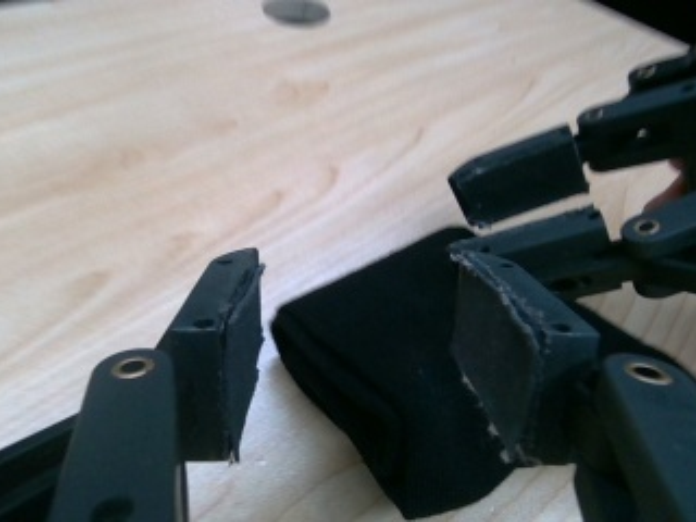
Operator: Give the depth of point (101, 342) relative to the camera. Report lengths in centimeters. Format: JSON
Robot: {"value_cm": 15.9}
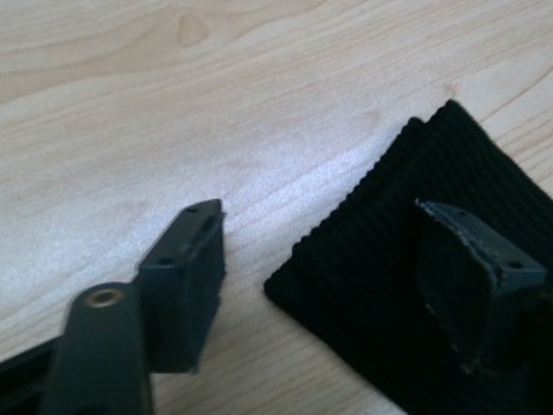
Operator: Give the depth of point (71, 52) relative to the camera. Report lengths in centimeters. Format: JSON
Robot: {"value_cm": 12.9}
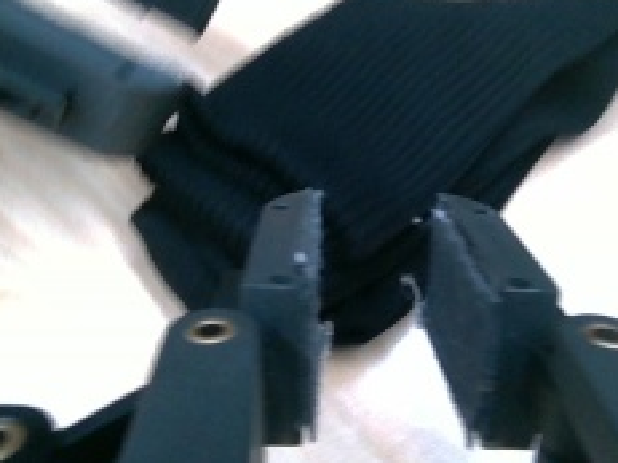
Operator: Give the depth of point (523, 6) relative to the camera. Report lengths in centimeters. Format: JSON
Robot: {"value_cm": 17.6}
